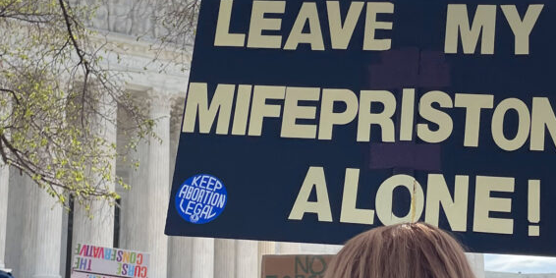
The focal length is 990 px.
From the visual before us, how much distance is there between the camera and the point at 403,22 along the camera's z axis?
4931 millimetres

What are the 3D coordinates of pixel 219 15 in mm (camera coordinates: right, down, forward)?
(-310, -657, 5230)

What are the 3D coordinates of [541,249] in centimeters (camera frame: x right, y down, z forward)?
(121, 50, 450)

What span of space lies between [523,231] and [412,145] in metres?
0.65

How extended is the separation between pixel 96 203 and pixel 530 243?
3856 centimetres

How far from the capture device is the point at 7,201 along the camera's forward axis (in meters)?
45.1

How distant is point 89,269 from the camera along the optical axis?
13.7m

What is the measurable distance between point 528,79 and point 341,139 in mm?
955

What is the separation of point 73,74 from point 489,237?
8.95 meters

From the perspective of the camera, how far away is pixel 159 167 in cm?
4643

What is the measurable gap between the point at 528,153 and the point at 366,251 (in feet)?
9.38

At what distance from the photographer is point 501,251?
4481mm

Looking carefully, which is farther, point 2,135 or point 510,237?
point 2,135

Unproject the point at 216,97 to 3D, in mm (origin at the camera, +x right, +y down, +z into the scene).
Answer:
(-317, -213, 5097)

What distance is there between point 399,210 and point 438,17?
1008mm

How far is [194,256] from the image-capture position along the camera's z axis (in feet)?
156

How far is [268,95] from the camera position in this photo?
5045mm

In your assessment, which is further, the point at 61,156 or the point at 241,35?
the point at 61,156

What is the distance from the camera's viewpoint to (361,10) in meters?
5.03

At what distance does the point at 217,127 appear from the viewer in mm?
5013

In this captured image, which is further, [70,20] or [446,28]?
[70,20]
